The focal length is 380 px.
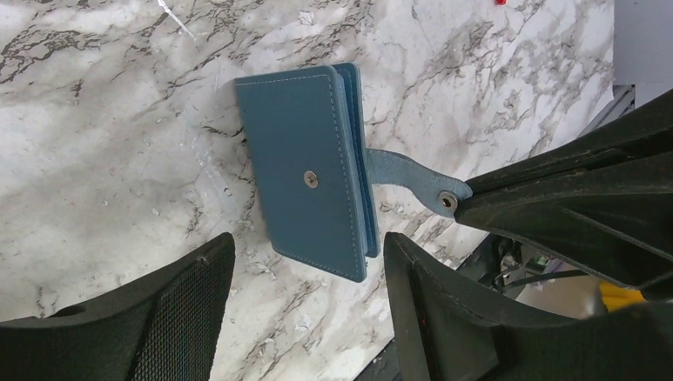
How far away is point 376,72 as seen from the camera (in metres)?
0.27

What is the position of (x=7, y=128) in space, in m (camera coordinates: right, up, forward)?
(-0.136, 0.026, 0.151)

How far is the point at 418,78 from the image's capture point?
0.986 ft

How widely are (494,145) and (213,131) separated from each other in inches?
11.75

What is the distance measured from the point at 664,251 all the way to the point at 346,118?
0.13 m

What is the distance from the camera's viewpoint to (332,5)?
0.782ft

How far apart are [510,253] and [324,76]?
37.4cm

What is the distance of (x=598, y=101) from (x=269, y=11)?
1.754ft

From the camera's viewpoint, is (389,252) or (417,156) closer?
(389,252)

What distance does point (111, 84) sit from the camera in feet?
0.56

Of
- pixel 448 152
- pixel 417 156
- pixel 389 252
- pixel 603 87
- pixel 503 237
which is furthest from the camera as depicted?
pixel 603 87

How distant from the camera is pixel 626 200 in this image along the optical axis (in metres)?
0.14

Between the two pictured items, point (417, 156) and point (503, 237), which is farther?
point (503, 237)

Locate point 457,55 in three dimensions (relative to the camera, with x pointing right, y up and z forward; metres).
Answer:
(0.104, 0.116, 0.327)

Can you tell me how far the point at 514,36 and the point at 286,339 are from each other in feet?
1.16

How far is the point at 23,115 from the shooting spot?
6.03 inches

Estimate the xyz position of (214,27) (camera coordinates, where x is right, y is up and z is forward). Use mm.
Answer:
(-64, 85, 195)

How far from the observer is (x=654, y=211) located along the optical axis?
5.48 inches

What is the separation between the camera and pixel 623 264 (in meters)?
0.15

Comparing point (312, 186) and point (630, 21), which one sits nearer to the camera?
point (312, 186)

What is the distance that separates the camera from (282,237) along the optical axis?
22.4cm

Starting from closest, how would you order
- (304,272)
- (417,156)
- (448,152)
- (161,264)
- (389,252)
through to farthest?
(389,252), (161,264), (304,272), (417,156), (448,152)

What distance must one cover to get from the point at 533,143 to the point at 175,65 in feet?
1.33
